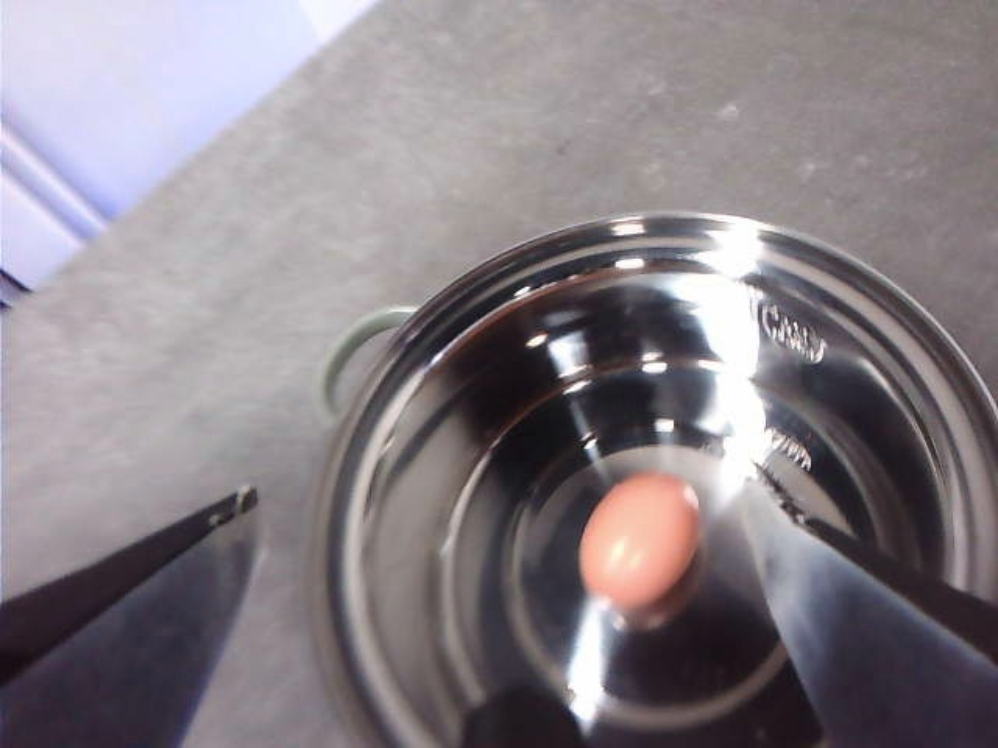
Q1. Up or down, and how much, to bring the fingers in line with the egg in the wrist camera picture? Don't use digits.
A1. Down: nine centimetres

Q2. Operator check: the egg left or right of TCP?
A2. Right

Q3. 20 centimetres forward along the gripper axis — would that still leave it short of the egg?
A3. Nope

